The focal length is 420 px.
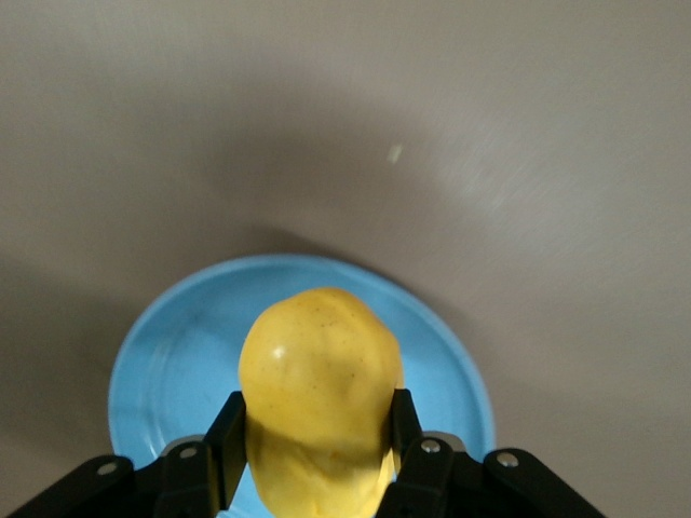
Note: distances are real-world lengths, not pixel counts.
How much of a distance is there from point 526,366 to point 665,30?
16.3 centimetres

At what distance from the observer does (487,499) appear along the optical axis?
0.101 metres

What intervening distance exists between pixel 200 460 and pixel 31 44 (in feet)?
0.711

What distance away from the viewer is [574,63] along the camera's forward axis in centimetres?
18.2

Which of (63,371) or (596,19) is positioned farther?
(63,371)

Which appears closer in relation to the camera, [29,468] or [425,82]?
[425,82]

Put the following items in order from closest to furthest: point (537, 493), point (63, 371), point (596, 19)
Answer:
point (537, 493), point (596, 19), point (63, 371)

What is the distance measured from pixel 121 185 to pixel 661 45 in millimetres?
259

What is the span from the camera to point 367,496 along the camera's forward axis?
135 mm

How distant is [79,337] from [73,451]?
7.8 cm

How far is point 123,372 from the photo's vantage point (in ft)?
0.706

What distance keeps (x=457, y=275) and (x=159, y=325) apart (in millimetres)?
152

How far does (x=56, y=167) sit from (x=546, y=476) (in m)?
0.252

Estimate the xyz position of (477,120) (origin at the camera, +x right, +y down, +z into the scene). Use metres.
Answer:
(0.059, -0.064, 0.191)

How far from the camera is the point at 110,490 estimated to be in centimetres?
10.2

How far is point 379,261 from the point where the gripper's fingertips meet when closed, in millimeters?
80

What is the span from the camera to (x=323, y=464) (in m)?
0.130

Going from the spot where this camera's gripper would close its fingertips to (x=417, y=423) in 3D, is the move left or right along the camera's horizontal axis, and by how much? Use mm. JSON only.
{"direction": "right", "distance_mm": 33}

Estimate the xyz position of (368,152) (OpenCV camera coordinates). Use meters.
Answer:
(0.010, -0.051, 0.199)

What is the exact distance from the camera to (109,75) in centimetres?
20.3

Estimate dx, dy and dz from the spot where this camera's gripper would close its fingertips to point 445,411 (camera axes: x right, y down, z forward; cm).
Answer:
(6.1, 1.8, 5.1)

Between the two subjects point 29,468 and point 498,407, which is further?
point 29,468

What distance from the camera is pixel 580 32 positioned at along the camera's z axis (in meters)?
0.179

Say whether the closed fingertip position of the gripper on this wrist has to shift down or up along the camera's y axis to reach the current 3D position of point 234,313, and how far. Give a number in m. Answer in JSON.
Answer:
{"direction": "up", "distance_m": 0.033}

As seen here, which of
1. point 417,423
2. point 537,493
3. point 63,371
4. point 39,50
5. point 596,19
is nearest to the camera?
point 537,493

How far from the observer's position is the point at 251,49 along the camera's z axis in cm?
19.3

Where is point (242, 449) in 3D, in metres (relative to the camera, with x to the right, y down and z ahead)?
(-0.038, 0.067, 0.148)
